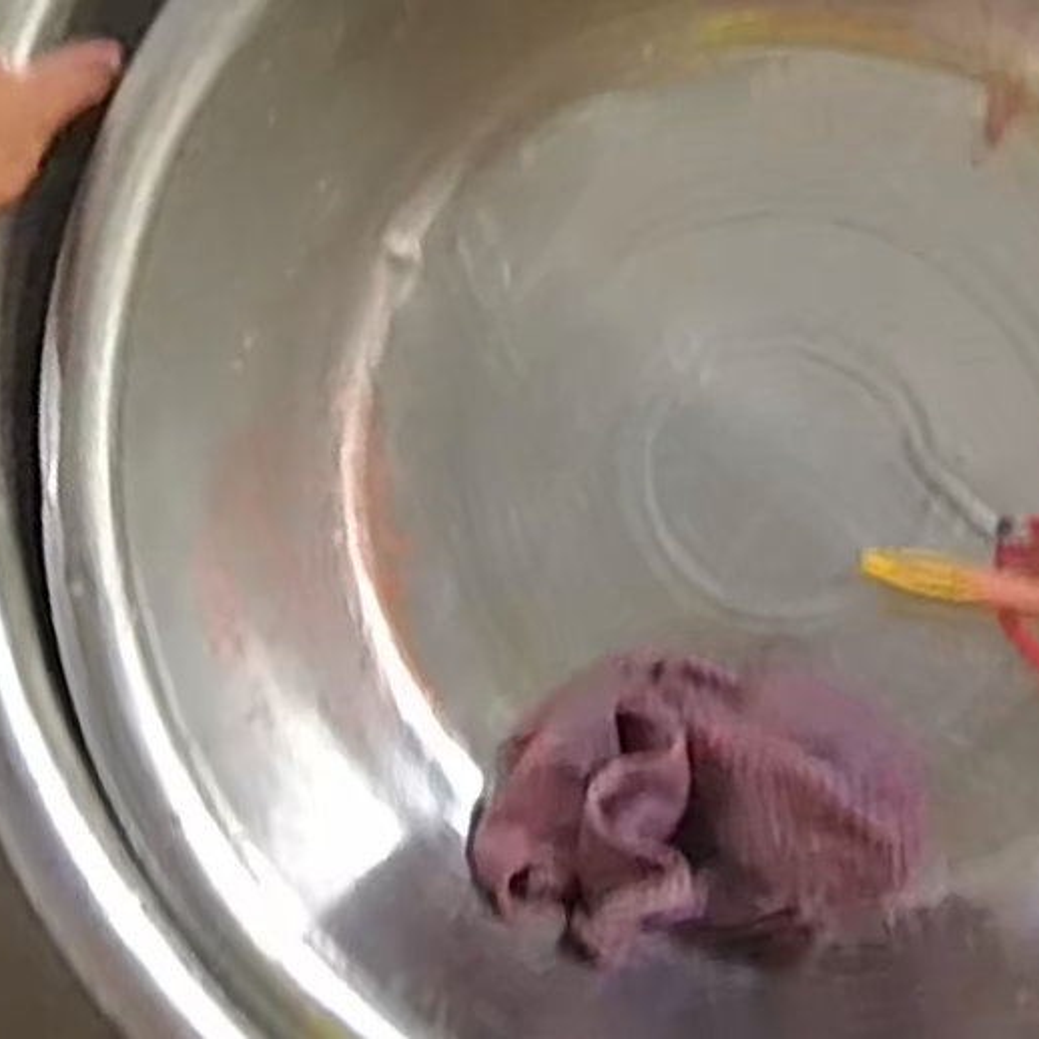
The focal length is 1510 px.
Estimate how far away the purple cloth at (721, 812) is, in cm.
70.0
